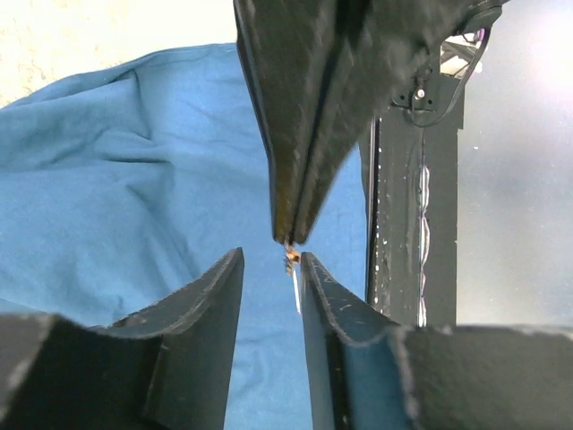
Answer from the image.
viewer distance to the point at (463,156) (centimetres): 45.5
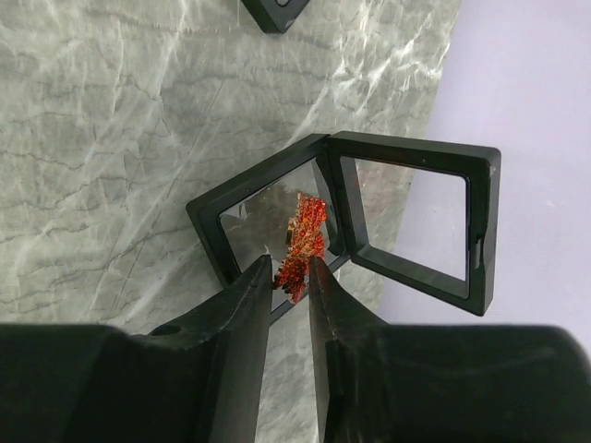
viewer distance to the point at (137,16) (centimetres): 10.6
